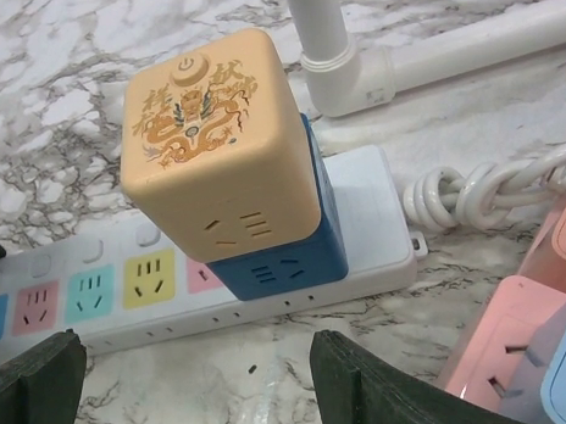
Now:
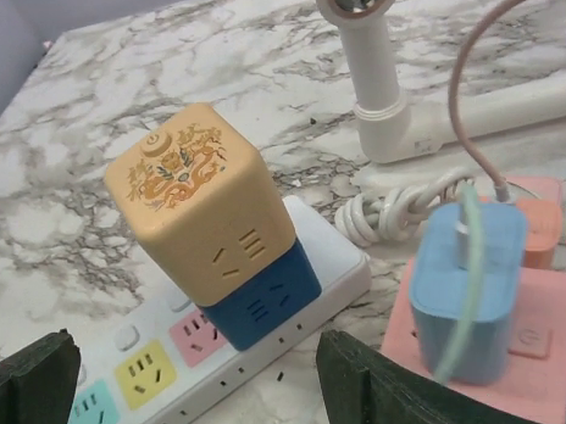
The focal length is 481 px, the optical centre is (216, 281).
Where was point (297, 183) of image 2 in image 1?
hidden
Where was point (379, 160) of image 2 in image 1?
[331, 113]
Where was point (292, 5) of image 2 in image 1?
out of view
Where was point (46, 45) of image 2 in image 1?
out of view
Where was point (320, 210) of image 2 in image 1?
hidden
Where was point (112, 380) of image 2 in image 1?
hidden
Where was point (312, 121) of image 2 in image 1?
hidden
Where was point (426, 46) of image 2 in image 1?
out of view
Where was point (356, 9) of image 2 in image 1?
out of view
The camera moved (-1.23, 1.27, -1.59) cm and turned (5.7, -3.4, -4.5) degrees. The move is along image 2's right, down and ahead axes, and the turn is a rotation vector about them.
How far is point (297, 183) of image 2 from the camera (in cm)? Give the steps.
Match in image 1: hidden, so can't triangulate
Estimated depth ≈ 36.1 cm
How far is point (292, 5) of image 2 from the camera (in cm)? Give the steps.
Match in image 1: out of view, so can't triangulate
Estimated depth ≈ 49.9 cm
